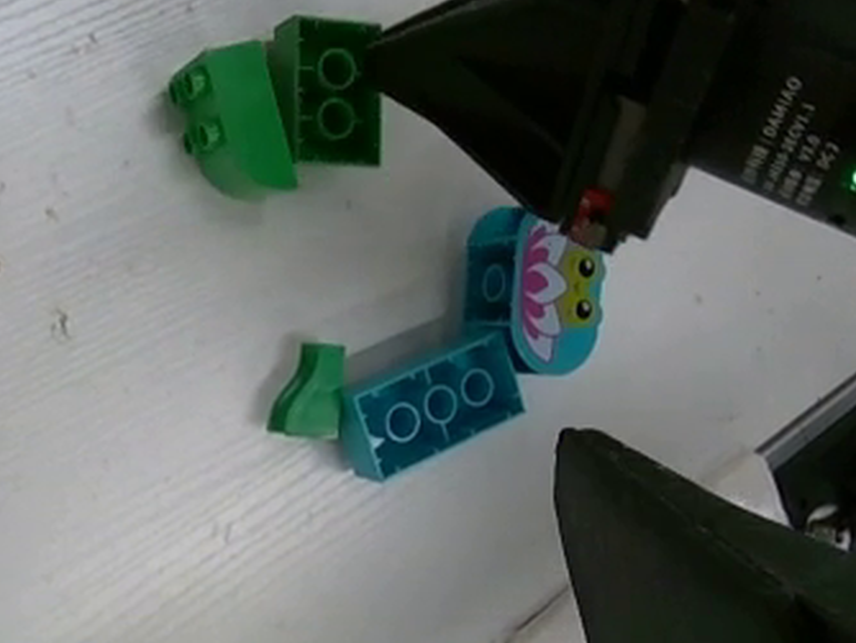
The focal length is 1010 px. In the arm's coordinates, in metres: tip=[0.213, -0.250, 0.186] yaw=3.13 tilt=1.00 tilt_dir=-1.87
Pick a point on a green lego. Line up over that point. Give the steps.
Green lego: at (221, 90)
Where the gripper would land: (43, 419)
Offset right in the image ≈ 0.046 m
Offset up in the image ≈ 0.099 m
Image right, in the arm's axes = (cos(yaw), sin(yaw)) = (cos(3.13), sin(3.13)) = (-1.000, 0.012)
Image up, in the arm's axes = (-sin(yaw), cos(yaw)) = (-0.012, -1.000)
Move = offset right * image right + offset up * image up = 0.046 * (-1.000, 0.012) + 0.099 * (-0.012, -1.000) = (-0.047, -0.098) m
New position = tip + move = (0.213, -0.250) + (-0.047, -0.098) = (0.166, -0.348) m
Length of the move = sqrt((-0.047)^2 + (-0.098)^2) = 0.109 m
Lined up already (within 0.02 m)? 0.109 >= 0.02, so no
